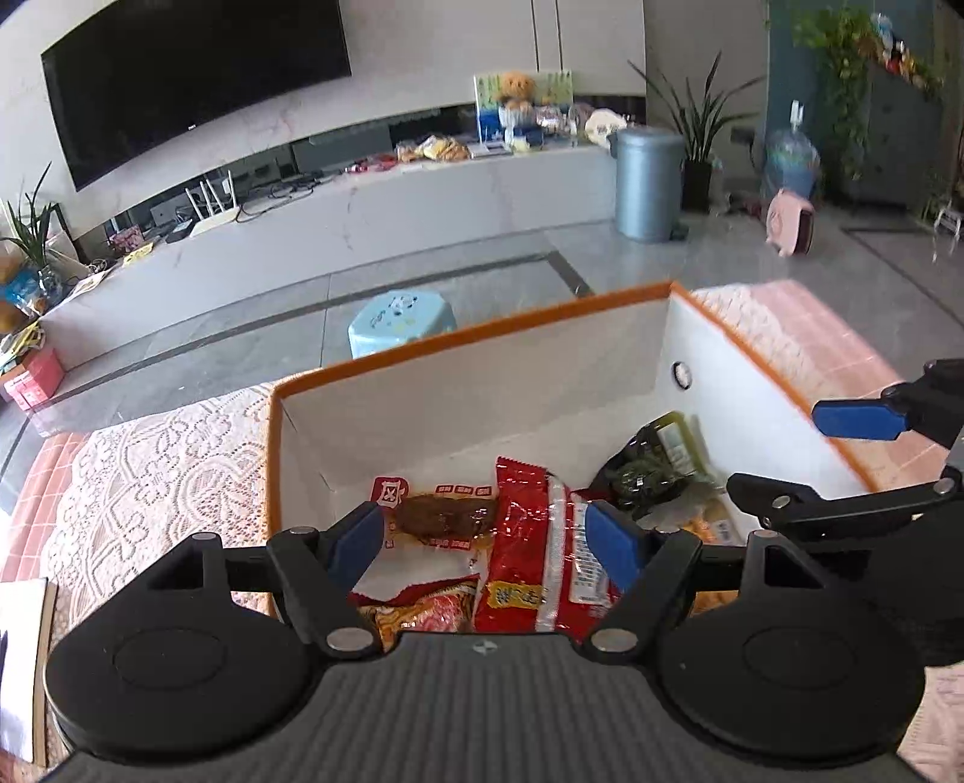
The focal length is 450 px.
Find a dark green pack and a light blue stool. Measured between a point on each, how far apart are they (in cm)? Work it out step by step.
Dark green pack: at (651, 464), depth: about 28.9 cm
Light blue stool: at (401, 314), depth: about 99.2 cm
Offset in the image plane: about 38.5 cm
Depth offset = 99.2 - 28.9 = 70.3 cm
Straight-line distance = sqrt(offset in the image plane^2 + depth offset^2) = sqrt(38.5^2 + 70.3^2) = 80.2 cm
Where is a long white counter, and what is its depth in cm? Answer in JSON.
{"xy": [362, 205], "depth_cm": 137.6}
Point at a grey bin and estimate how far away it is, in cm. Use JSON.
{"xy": [648, 181], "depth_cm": 132.5}
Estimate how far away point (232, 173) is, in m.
1.34
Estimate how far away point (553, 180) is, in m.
1.46
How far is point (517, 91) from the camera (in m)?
1.37
